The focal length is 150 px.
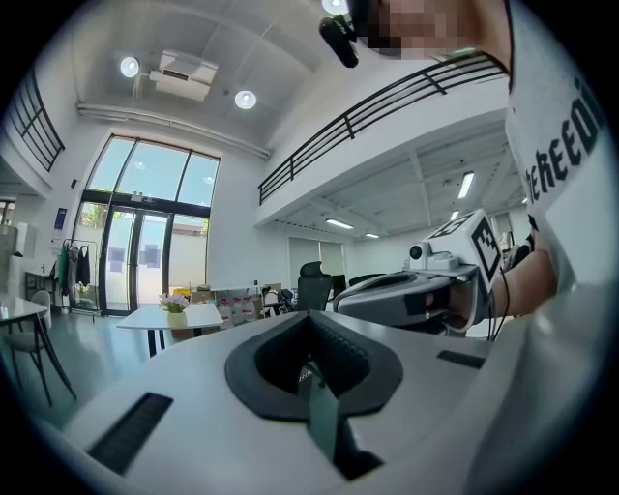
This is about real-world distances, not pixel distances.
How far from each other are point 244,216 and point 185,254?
5.991 ft

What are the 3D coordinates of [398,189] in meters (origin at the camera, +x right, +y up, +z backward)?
(1.953, 1.160, -2.703)

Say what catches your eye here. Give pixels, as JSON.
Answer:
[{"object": "table", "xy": [175, 317]}]

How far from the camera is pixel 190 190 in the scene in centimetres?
305.6

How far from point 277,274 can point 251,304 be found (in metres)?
1.316

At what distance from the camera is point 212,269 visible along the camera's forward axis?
3.065 metres

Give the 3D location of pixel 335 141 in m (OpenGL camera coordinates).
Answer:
(0.498, 1.833, -2.286)

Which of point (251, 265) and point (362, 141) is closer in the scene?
point (362, 141)

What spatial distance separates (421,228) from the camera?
15.493 feet

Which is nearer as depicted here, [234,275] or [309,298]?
[309,298]

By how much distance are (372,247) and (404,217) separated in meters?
2.076

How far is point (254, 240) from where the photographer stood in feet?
12.900

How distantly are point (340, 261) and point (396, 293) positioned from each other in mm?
6911

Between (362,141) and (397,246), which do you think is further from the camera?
(397,246)

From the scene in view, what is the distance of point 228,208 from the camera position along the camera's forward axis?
3.553 m

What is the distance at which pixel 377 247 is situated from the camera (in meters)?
5.851

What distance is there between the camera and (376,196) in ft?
10.061

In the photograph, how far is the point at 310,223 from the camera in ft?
16.351
